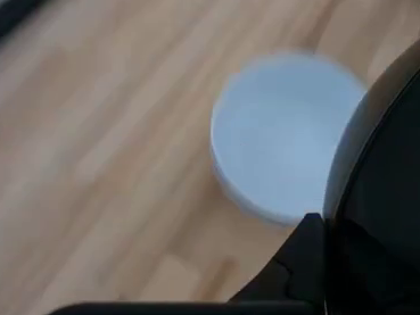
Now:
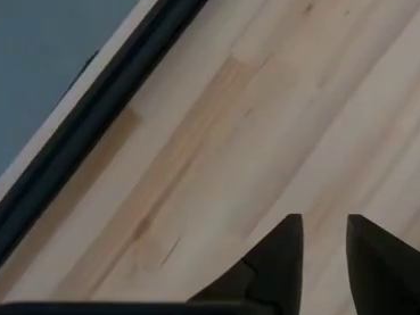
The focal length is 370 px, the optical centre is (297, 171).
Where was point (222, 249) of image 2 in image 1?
[48, 179]
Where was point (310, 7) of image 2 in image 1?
[119, 17]
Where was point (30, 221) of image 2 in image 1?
out of view
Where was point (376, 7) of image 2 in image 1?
[167, 19]
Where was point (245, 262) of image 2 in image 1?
on the gripper
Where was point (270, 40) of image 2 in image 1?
[89, 36]
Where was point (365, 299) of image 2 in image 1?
on the gripper
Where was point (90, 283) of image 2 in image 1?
out of view
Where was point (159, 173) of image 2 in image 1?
out of view
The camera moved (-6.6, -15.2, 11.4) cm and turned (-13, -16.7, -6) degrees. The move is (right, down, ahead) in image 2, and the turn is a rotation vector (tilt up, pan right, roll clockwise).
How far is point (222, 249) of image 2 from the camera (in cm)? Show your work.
Same point in image 1: (48, 179)
Lens distortion: small
Without the rotation = (48, 179) rotated by (13, 16.7, 6) degrees = (183, 80)
Parallax in y = 80 - 249 = -169 px
Pixels from centre = 80 - 171 = -91 px
Depth = (focal length * move down - pixels from centre * move ahead) / parallax = (370 * (-15.2) - (-91) * 11.4) / (-169) = (-5624 - (-1037.4)) / (-169) = -4586.6 / (-169) = 27.1 cm
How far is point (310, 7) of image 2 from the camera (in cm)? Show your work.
Same point in image 1: (119, 17)
Lens distortion: small
Without the rotation = (119, 17) rotated by (13, 16.7, 6) degrees = (246, -88)
Parallax in y = -88 - 7 = -95 px
Pixels from centre = -88 - 171 = -259 px
Depth = (focal length * move down - pixels from centre * move ahead) / parallax = (370 * (-15.2) - (-259) * 11.4) / (-95) = (-5624 - (-2952.6)) / (-95) = -2671.4 / (-95) = 28.1 cm
